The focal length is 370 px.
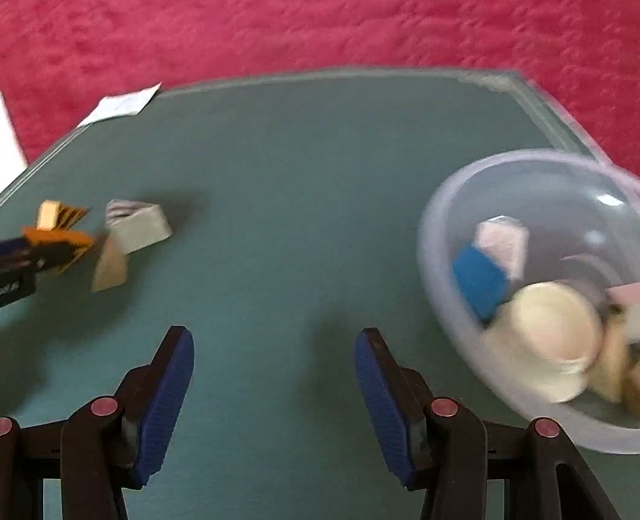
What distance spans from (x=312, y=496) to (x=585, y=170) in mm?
287

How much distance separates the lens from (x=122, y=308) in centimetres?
22.0

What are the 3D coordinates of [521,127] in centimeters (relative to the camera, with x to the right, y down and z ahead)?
(22.9, -14.0, 35.0)

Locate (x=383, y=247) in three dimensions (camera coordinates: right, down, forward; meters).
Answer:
(0.041, -0.008, 0.240)

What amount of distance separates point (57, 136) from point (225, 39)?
1.712ft

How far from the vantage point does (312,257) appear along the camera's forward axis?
0.240m

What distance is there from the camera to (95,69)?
0.597m

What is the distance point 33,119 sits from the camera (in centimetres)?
69.2

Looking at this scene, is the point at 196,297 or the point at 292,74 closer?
the point at 196,297

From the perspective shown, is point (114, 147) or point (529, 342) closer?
point (529, 342)

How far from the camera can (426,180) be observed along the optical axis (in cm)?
29.1

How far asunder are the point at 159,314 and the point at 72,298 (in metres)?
0.084

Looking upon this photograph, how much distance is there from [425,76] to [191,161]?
361 mm

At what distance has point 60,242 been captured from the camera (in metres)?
0.221

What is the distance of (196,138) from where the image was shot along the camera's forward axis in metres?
0.405

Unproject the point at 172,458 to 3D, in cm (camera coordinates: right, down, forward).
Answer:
(-6.7, 9.6, 14.8)

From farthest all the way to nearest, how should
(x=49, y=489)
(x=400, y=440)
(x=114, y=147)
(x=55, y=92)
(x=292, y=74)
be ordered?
1. (x=55, y=92)
2. (x=292, y=74)
3. (x=114, y=147)
4. (x=49, y=489)
5. (x=400, y=440)

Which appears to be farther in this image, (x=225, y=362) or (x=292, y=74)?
(x=292, y=74)

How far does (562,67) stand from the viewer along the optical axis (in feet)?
1.615

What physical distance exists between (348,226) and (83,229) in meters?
0.241

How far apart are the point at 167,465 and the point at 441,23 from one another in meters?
0.658

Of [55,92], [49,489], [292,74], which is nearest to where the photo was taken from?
[49,489]

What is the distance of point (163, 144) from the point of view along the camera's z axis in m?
0.408
